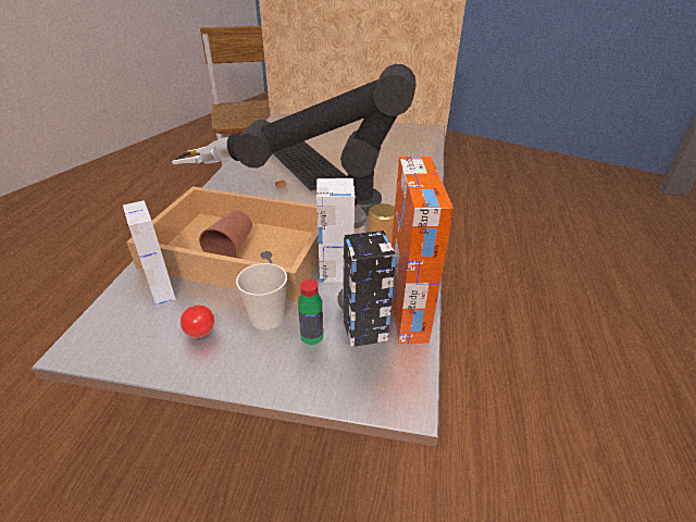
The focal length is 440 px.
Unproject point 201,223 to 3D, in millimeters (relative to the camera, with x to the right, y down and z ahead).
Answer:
(-375, -96, 1125)

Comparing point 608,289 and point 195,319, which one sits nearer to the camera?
point 195,319

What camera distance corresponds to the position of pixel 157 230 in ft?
3.289

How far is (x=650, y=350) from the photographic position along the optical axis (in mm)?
1678

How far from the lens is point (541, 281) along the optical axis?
2.003m

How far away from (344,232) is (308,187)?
0.450m

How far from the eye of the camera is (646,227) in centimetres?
237.2

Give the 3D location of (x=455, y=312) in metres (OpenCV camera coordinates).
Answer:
(0.447, 0.216, 1.833)

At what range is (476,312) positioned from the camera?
1834 mm

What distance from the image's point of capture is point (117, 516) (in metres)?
1.190

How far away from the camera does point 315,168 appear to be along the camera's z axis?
4.456 ft

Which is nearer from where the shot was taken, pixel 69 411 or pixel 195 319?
pixel 195 319

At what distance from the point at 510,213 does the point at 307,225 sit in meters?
1.727

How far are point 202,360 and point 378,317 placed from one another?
1.050 ft

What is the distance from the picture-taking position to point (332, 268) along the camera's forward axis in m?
0.925

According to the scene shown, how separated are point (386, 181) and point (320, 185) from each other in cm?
51.3
